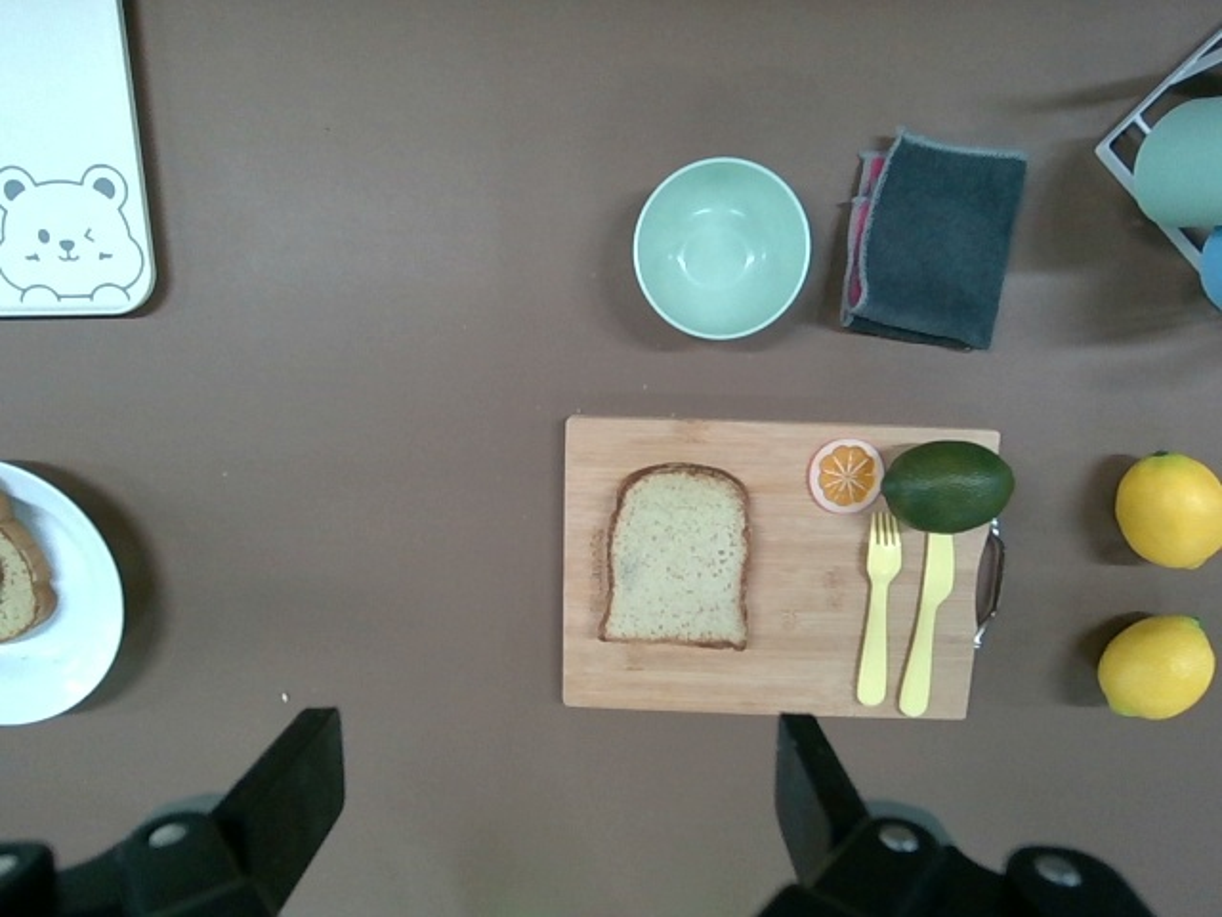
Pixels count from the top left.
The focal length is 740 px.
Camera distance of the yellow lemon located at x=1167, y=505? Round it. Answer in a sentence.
Its depth is about 0.52 metres.
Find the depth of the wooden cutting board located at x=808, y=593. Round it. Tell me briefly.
Maybe 0.59 metres.
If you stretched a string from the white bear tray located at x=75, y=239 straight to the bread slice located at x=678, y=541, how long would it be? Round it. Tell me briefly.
Just about 0.52 metres.
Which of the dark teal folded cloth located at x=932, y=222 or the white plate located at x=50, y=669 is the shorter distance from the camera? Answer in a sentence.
The dark teal folded cloth is closer.
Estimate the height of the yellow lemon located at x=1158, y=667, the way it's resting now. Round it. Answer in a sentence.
I'd say 0.06 metres.
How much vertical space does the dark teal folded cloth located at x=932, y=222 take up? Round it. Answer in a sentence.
I'd say 0.04 metres.
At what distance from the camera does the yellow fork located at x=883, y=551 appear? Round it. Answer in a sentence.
The yellow fork located at x=883, y=551 sits about 0.57 metres away.
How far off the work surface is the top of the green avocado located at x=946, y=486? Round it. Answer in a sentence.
Its top is 0.08 metres up.
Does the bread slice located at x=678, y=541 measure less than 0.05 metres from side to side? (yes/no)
No.
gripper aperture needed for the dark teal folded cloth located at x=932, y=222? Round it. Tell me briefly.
About 0.11 metres.
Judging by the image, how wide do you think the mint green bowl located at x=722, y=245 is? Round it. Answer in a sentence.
I'd put it at 0.12 metres.
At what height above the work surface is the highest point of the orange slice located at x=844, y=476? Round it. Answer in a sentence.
Its top is 0.02 metres up.
